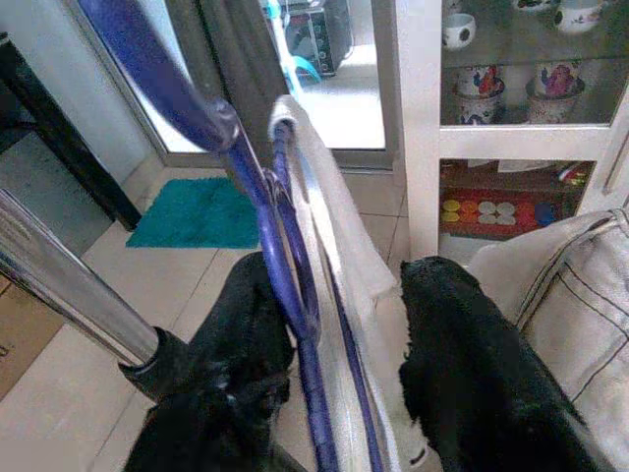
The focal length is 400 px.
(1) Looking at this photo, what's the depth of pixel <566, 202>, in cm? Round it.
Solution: 87 cm
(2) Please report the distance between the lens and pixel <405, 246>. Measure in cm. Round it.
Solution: 113 cm
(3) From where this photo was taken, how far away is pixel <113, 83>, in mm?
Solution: 1392 mm
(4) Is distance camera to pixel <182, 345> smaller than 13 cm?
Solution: no
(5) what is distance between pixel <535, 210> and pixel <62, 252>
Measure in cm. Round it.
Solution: 102 cm
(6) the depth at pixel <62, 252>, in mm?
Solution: 146 mm
